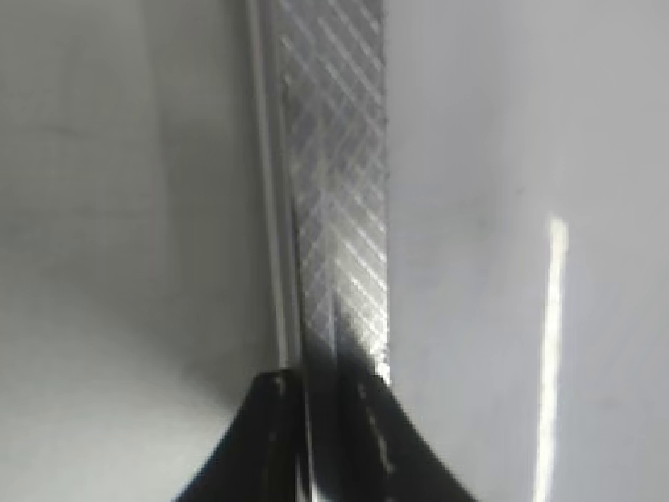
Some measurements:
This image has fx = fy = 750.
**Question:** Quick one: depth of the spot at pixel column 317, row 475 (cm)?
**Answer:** 12.3 centimetres.

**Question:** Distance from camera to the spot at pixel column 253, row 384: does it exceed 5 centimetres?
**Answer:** Yes.

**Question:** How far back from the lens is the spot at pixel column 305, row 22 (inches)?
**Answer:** 3.8 inches.

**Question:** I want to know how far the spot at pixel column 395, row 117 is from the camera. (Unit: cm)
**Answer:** 10.8 centimetres.

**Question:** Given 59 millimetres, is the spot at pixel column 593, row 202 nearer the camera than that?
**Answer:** No.

